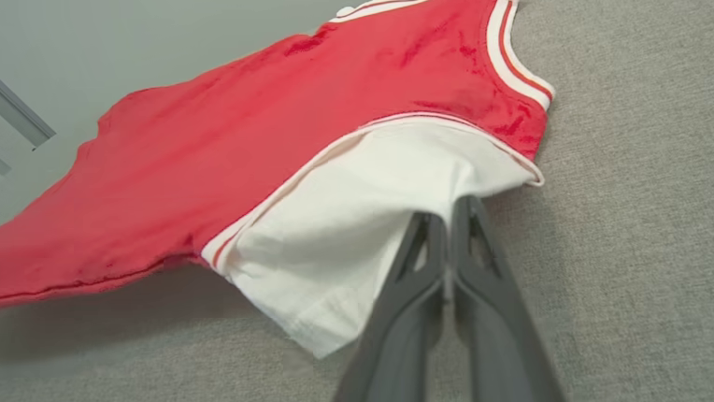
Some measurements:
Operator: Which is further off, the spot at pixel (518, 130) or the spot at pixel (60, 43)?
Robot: The spot at pixel (60, 43).
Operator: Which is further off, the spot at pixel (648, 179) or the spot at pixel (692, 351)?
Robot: The spot at pixel (648, 179).
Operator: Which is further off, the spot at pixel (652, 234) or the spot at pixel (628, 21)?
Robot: The spot at pixel (628, 21).
